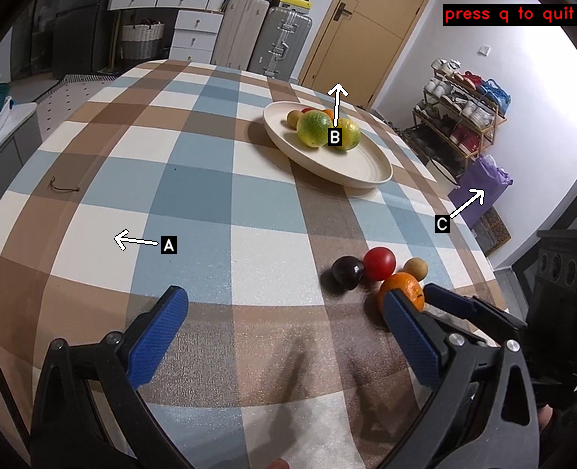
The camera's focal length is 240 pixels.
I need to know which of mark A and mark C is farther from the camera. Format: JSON {"value": "mark C"}
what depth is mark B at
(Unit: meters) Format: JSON {"value_m": 2.106}
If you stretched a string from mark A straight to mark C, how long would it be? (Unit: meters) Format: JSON {"value_m": 1.577}
